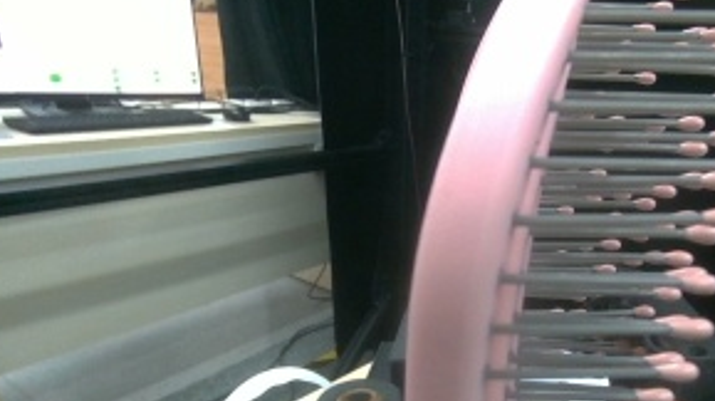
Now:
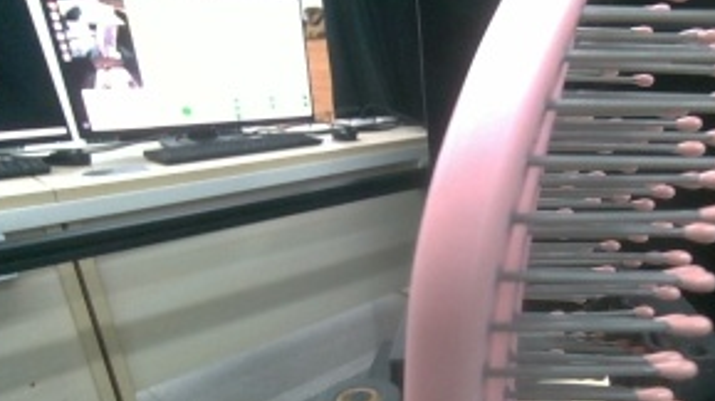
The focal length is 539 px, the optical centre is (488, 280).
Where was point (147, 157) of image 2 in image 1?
[7, 124]
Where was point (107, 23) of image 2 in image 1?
out of view
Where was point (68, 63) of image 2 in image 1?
out of view
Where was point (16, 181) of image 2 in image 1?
out of view
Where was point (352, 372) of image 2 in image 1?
[243, 357]
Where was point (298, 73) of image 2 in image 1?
[185, 47]
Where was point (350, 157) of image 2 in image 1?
[242, 138]
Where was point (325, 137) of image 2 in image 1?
[215, 116]
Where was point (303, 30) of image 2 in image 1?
[191, 1]
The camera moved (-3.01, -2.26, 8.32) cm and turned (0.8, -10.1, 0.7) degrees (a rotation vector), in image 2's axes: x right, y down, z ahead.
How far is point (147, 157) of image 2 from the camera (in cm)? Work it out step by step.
Match in image 1: (7, 124)
Lens distortion: small
With the camera's turn undone = (7, 124) rotated by (-0.8, 10.1, -0.7) degrees = (156, 155)
Shift in x = 156 - 147 = 9 px, too small to triangulate
Depth by eye ~ 128.1 cm
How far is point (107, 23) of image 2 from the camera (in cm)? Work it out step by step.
Match in image 1: out of view, so can't triangulate
Depth by eye ~ 125.7 cm
